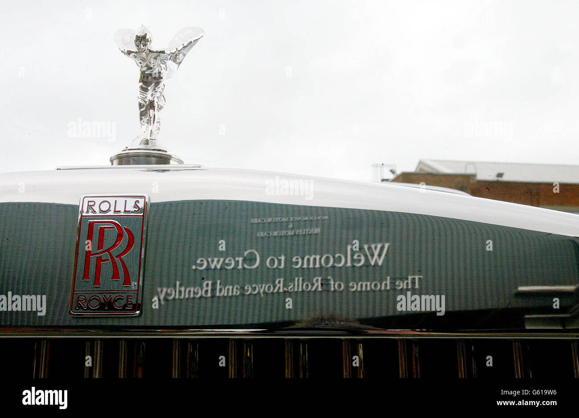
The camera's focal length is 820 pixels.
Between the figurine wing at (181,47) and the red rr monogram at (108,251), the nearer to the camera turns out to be the red rr monogram.
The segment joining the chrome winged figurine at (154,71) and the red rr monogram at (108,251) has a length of 18.4 cm.
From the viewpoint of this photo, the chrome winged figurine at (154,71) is 58.8 cm away.
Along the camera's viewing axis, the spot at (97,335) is 44.8 cm out.
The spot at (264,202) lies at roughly 45.9 cm from the camera.
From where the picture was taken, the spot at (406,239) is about 44.5 cm away.
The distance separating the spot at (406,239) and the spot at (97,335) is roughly 17.5 cm.
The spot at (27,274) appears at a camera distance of 45.0 cm.
